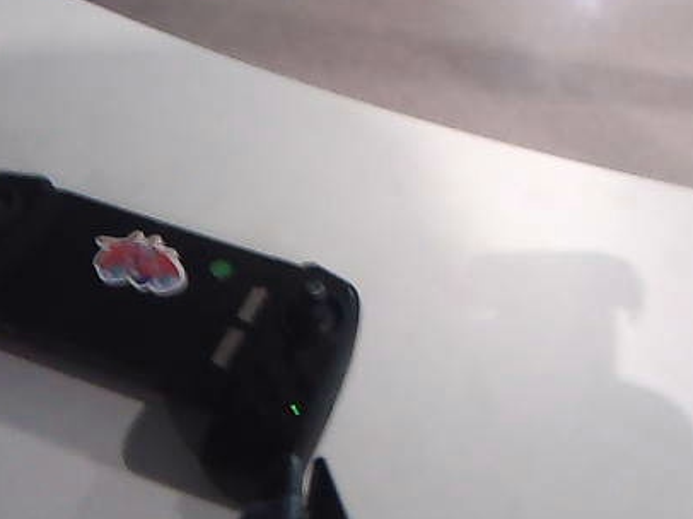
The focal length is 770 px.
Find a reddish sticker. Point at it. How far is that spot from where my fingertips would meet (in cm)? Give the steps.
Where the fingertips would meet: pixel (300, 468), depth ≈ 9.6 cm
Reddish sticker: pixel (137, 262), depth ≈ 37.7 cm
Forward = object depth − fingertip depth = 37.7 − 9.6 = 28.1 cm
Right of the fingertips ≈ -10.6 cm
Down from the fingertips ≈ 0.9 cm
Distance = √(forward² + right² + down²) = √(28.1² + (-10.6)² + 0.9²) = 30.0 cm
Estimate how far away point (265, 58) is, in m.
1.764
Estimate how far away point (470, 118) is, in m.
1.673
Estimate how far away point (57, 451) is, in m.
0.335
